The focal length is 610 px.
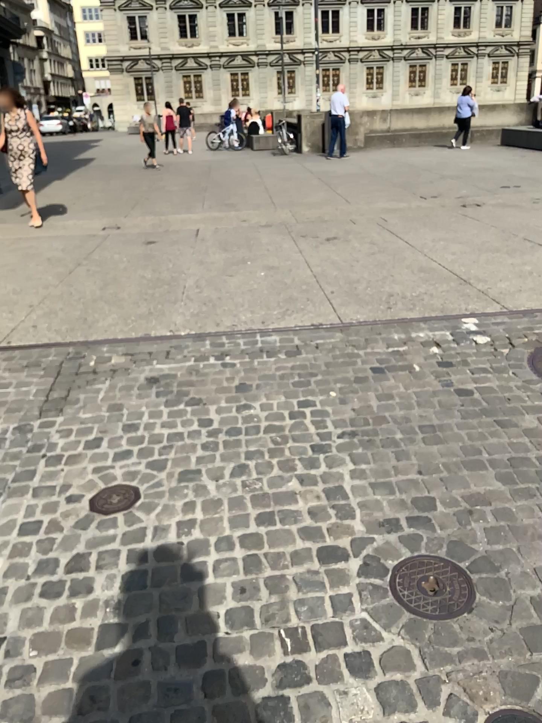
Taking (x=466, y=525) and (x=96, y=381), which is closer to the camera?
(x=466, y=525)

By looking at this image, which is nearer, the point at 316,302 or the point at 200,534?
the point at 200,534

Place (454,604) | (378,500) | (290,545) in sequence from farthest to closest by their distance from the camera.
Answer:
(378,500)
(290,545)
(454,604)

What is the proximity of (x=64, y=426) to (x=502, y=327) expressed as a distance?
2629 mm

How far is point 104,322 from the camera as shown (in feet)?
13.9

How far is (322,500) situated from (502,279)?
2956mm

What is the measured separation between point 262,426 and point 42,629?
1275 mm

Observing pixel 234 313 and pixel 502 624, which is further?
pixel 234 313

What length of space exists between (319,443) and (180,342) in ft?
4.76

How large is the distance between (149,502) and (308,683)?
96 centimetres

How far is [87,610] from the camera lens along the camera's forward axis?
1876mm

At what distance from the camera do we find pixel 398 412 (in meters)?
2.86

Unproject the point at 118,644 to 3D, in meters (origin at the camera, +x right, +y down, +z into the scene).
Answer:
(-0.44, 0.84, 1.76)

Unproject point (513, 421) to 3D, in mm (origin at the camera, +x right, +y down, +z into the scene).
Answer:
(1097, 302, 2730)

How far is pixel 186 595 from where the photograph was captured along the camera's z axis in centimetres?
190

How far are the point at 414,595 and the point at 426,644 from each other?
171 millimetres

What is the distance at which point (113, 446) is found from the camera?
2.72m

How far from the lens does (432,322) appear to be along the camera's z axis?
394 centimetres

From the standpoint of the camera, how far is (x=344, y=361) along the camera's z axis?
11.2 feet

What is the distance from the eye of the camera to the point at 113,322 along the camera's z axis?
423cm

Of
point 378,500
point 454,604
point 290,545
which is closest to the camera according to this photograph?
point 454,604

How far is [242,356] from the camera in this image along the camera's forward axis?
354cm

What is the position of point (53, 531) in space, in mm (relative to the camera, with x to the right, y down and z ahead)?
(-790, 648, 2221)
